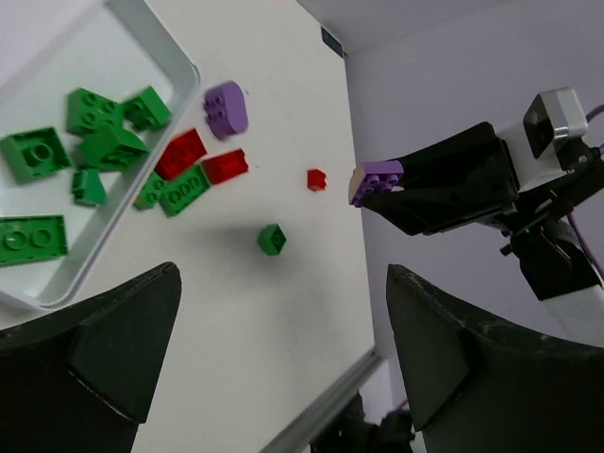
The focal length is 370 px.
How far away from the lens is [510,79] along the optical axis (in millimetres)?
740

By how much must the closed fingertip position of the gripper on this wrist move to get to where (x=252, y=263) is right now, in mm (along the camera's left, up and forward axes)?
(52, -28, 347)

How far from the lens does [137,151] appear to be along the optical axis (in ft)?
1.054

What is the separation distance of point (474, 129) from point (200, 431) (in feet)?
1.335

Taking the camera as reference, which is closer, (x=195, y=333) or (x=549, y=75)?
(x=195, y=333)

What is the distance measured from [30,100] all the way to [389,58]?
30.61 inches

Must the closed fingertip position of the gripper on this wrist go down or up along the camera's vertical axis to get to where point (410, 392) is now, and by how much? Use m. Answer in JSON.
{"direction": "down", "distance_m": 0.035}

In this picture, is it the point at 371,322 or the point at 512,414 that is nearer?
the point at 512,414

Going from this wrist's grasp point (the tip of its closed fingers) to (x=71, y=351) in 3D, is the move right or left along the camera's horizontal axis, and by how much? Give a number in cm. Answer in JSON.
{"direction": "left", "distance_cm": 4.3}

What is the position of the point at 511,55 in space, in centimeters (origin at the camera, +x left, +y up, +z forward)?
(-43.7, 35.2, 73.7)

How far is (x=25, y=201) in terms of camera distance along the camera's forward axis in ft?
0.879

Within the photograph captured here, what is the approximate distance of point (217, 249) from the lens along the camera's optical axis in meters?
0.442

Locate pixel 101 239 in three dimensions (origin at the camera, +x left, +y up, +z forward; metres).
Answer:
(0.148, -0.007, 0.281)

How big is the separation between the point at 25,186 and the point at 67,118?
0.217 feet

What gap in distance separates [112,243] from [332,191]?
0.474m

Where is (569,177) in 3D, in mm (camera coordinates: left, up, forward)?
(-261, 50, 348)

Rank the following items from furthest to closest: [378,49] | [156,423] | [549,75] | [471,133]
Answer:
[378,49]
[549,75]
[156,423]
[471,133]

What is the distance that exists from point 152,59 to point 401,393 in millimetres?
865

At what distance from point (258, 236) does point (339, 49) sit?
541 millimetres

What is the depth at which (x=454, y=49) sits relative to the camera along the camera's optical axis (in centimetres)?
78.9

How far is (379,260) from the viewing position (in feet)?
2.915

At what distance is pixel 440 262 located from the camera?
82.2 cm

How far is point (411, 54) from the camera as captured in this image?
0.834 m

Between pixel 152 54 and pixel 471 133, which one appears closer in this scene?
pixel 471 133

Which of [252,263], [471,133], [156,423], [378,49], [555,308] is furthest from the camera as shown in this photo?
[378,49]

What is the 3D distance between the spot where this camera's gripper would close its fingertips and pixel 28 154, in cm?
22.0

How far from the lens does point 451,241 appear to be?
0.809 metres
